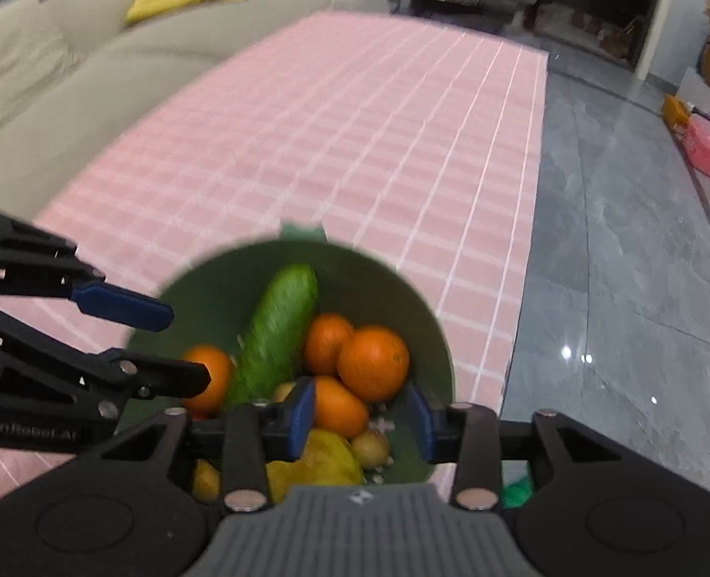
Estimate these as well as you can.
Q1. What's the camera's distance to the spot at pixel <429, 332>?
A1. Around 226 mm.

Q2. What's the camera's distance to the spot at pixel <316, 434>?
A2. Around 210 mm.

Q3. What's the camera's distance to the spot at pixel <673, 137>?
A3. Around 1381 mm.

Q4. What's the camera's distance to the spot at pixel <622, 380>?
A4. Around 691 mm.

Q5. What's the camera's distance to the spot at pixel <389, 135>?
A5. Around 474 mm.

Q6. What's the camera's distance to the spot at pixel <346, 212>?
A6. Around 388 mm.

